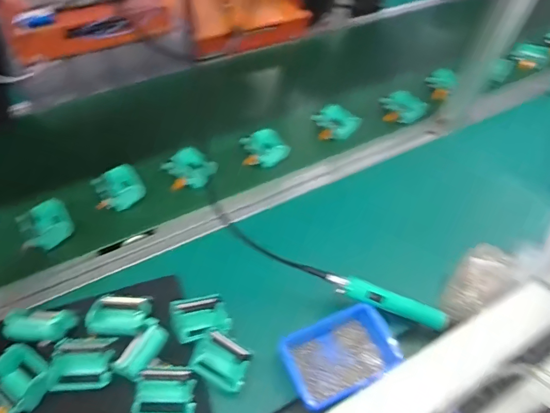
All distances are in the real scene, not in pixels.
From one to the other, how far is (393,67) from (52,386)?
1.197 meters

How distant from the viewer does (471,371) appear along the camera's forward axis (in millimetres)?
487

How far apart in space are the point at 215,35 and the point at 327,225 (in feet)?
1.868

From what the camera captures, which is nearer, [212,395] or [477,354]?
[477,354]

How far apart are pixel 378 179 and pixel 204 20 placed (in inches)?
23.00

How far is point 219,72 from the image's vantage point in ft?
3.520

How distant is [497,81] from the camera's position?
1.047 meters

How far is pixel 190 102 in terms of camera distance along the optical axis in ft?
3.495

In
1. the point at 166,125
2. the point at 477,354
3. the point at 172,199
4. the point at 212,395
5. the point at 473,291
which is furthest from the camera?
the point at 166,125

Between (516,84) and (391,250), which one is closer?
(391,250)

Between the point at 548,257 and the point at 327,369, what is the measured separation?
32.4 centimetres

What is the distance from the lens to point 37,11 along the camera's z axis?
820 mm

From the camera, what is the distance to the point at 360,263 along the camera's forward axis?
833 millimetres

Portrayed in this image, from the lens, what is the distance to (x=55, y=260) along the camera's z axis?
696 mm

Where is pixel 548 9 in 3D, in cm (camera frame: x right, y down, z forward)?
(138.8, -100.3, 209.9)

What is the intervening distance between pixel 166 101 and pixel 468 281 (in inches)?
31.12

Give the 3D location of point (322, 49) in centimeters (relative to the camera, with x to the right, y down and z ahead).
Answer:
(13.3, -44.3, 116.5)

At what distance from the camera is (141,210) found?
76.2cm

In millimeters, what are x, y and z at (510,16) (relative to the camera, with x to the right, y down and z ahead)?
(416, -336, 730)

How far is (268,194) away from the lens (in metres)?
0.786

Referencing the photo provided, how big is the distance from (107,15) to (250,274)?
0.629m

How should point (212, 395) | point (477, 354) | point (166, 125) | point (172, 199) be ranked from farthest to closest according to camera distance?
point (166, 125) > point (172, 199) > point (212, 395) > point (477, 354)
